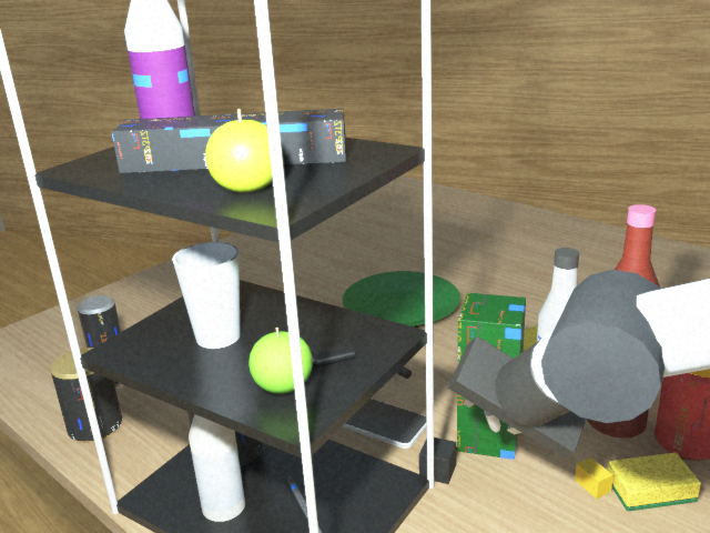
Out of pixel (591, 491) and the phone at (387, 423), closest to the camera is pixel (591, 491).
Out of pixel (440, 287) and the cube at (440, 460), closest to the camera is the cube at (440, 460).
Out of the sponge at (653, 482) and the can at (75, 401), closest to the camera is the sponge.
